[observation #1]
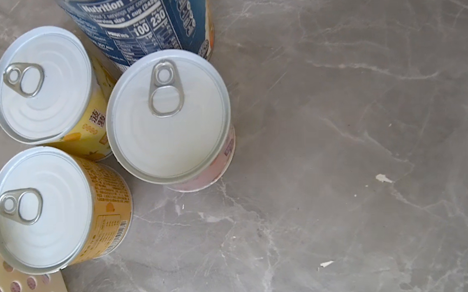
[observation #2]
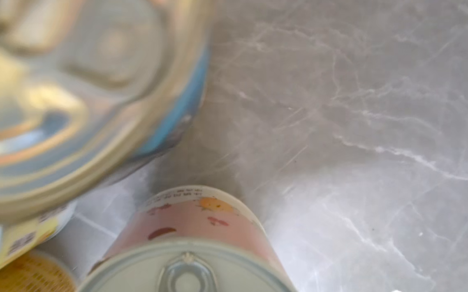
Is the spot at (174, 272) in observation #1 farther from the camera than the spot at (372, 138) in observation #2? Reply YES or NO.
YES
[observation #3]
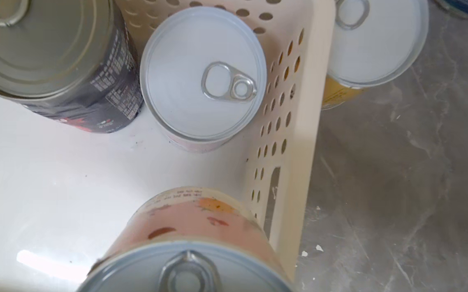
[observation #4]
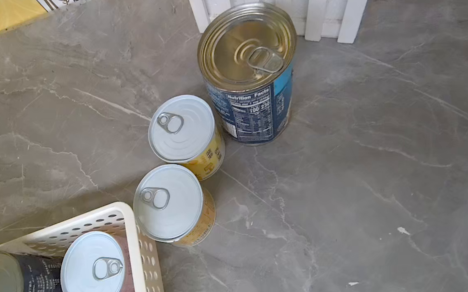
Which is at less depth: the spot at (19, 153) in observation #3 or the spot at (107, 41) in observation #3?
spot at (107, 41) in observation #3
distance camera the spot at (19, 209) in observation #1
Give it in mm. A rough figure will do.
155
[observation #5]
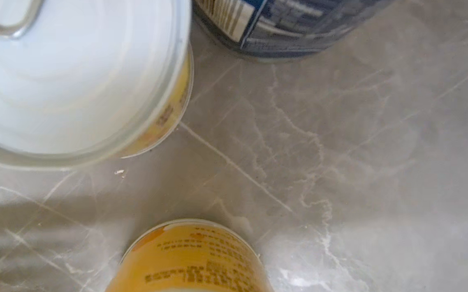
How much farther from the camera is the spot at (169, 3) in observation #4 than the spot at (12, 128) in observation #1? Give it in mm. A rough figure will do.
296
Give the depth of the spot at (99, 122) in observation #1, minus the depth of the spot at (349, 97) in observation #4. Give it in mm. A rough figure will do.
-175
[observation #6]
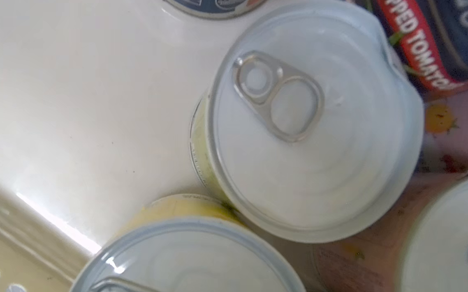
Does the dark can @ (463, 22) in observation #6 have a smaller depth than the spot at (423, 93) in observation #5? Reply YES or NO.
YES
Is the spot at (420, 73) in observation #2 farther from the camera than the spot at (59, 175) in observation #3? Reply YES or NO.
NO
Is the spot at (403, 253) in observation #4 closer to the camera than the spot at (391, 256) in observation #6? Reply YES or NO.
NO
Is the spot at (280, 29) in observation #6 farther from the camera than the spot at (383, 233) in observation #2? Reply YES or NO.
NO
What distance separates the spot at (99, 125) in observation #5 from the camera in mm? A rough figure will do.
71
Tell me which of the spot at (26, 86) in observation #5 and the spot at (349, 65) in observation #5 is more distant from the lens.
spot at (349, 65) in observation #5
